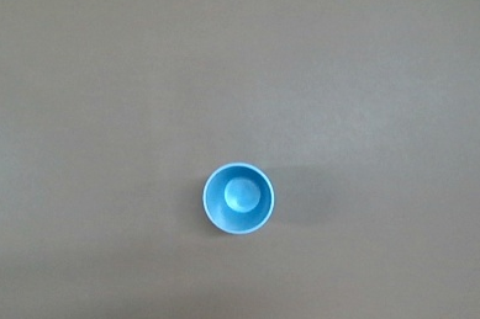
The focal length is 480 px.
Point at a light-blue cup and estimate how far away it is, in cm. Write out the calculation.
Position in the image: (240, 192)
Opposite edges: (204, 198), (274, 198)
Size in pixels = 274 - 204 = 70 px
Actual size ≈ 8.6 cm
Distance from the camera = focal length * actual size / size in pixels = 480 * 8.6 / 70 = 59.0 cm
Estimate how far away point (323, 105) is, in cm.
62.0
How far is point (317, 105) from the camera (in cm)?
62.0
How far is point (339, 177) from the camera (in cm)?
62.8
